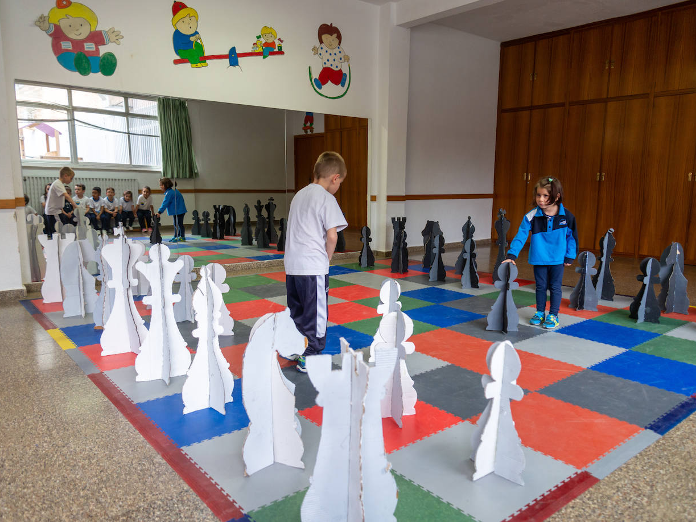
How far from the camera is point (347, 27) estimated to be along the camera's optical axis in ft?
25.0

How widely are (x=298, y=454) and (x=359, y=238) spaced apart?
19.4ft

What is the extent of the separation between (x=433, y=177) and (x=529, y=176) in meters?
2.12

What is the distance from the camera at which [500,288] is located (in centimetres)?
408

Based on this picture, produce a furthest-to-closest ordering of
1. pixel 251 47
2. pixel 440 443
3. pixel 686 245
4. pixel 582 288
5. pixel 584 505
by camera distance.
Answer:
pixel 686 245 → pixel 251 47 → pixel 582 288 → pixel 440 443 → pixel 584 505

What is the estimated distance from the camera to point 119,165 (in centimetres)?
595

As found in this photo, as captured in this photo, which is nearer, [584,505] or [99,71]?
[584,505]

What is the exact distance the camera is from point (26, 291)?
17.8 feet

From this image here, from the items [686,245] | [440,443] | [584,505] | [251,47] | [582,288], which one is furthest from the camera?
[686,245]

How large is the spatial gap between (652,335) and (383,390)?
3545mm

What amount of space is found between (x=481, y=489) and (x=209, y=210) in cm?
587

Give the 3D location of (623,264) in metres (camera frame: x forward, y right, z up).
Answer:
(7.90, 4.61, -0.06)

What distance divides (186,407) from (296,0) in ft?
20.4

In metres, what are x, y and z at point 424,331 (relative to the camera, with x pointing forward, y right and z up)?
(4.21, 0.68, -0.62)

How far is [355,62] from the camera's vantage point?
783cm

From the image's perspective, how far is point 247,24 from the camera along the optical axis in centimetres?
652

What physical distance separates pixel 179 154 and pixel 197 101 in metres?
0.73

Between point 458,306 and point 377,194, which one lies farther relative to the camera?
point 377,194

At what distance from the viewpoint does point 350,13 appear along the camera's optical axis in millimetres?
7634

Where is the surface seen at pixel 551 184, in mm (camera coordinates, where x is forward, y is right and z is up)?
(4031, 1729, 653)

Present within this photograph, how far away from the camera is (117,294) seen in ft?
11.5

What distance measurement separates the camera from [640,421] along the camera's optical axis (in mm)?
2588

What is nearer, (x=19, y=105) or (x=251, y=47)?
(x=19, y=105)
